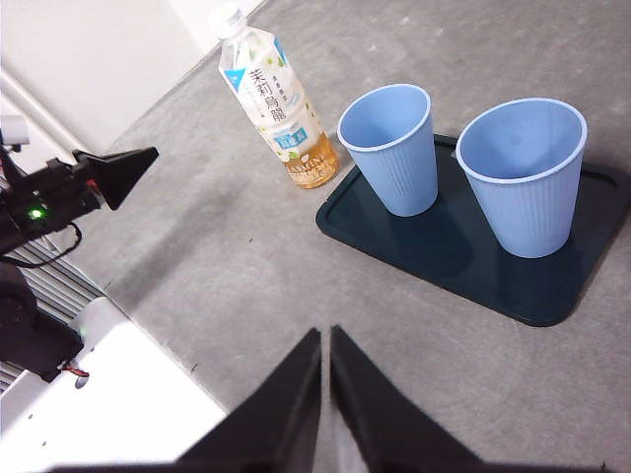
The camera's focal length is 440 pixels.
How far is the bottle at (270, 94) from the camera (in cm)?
43.3
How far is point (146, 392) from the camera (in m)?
0.444
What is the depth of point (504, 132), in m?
0.348
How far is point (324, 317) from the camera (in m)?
0.414
